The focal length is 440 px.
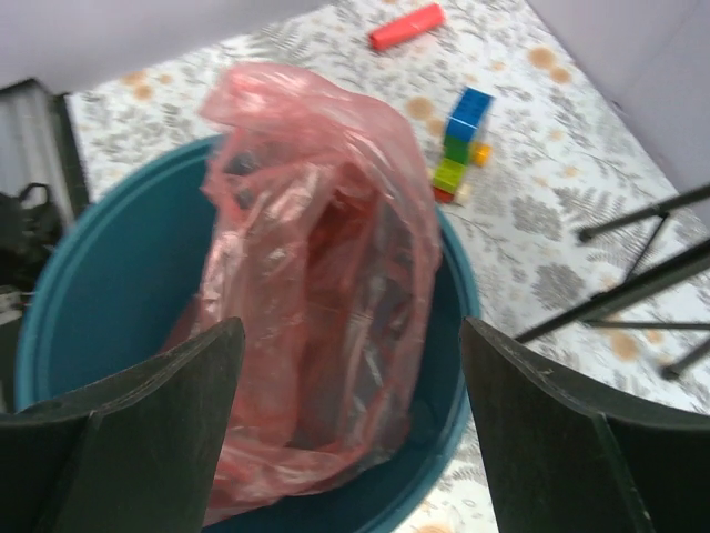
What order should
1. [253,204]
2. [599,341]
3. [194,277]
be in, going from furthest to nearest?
[599,341], [194,277], [253,204]

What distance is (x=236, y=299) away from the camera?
0.661ft

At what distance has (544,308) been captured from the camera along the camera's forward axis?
0.506m

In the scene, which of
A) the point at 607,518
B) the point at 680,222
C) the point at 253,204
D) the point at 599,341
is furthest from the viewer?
the point at 680,222

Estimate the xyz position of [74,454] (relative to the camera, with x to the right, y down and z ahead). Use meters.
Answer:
(-0.040, 0.026, 0.061)

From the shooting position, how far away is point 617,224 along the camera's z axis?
1.452ft

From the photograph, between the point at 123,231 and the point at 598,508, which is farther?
the point at 123,231

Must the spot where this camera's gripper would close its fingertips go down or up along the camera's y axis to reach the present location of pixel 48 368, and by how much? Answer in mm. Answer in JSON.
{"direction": "down", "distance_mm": 33}

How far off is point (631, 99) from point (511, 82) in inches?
6.16

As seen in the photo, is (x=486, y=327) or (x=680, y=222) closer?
(x=486, y=327)

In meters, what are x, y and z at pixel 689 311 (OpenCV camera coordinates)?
(0.387, 0.046, 0.499)

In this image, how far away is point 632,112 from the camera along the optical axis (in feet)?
1.908

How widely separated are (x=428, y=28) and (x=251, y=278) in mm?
601

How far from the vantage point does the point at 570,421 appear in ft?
0.244

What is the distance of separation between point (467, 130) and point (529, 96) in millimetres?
229

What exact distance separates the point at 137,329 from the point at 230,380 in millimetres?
207

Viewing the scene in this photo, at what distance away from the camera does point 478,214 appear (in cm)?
55.0

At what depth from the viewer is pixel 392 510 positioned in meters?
0.202

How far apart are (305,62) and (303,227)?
53.0cm

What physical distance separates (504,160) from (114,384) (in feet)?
1.877

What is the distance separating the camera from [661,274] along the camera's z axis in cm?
29.4

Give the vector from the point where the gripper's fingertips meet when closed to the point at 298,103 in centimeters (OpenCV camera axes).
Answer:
(-2.5, -9.8, 5.6)

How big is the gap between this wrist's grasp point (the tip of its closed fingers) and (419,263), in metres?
0.072

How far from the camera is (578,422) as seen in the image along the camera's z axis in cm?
7.2

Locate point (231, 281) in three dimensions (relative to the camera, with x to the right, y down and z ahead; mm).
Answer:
(-57, 5, 200)

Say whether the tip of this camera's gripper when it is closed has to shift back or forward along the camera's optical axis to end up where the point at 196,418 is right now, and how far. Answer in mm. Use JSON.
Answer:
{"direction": "back", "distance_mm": 43}

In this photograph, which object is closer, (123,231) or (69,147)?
(123,231)
